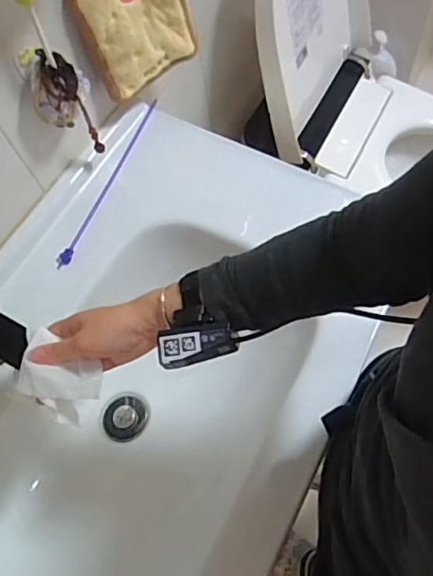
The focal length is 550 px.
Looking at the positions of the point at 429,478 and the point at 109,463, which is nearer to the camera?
the point at 429,478

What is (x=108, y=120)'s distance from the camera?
80.1cm

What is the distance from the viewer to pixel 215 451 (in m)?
0.79

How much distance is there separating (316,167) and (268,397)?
595 millimetres

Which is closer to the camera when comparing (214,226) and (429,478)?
(429,478)

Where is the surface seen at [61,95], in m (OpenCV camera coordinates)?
(-0.180, -0.225, 0.635)

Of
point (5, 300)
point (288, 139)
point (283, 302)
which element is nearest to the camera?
point (283, 302)

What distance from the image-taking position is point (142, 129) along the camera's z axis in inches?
31.72

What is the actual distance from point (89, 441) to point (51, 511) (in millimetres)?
92

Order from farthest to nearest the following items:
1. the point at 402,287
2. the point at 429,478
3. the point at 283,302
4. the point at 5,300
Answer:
the point at 5,300
the point at 283,302
the point at 402,287
the point at 429,478

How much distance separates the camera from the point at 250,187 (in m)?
0.77

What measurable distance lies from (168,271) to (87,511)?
0.32 meters

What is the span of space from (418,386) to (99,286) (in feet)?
1.78

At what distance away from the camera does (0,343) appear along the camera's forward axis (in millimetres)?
576

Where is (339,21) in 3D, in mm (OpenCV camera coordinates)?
(278, -605, 1183)

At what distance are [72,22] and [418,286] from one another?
526 mm

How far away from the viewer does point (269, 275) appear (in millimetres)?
465

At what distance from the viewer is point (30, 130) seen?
26.81 inches

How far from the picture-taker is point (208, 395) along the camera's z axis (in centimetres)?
80.5

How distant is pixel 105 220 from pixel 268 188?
228 mm

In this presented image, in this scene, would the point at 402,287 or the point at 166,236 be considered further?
the point at 166,236

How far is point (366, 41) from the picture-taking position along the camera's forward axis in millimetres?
1281

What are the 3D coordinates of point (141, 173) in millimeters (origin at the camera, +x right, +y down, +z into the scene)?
(-106, -164, 779)
